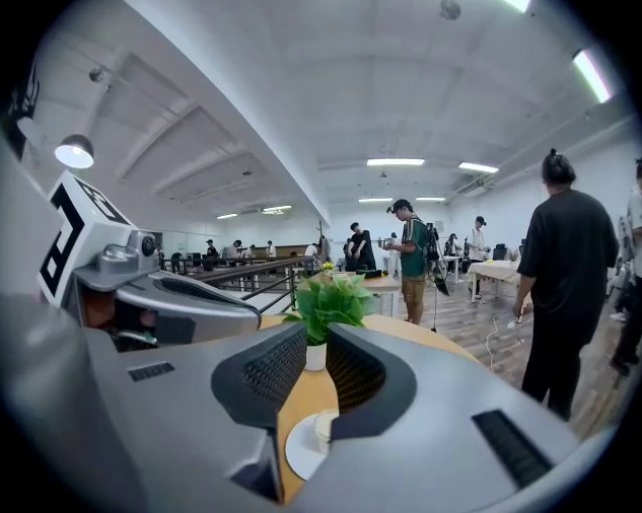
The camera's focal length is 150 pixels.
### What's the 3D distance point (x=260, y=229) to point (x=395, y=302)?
Looks like 5.34 m.

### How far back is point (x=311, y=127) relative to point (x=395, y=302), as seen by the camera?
That's about 1.16 m.

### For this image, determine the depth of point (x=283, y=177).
Around 2.01 m.

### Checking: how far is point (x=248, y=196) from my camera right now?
Somewhere near 5.10 m.

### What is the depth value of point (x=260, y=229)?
Its depth is about 5.50 m.

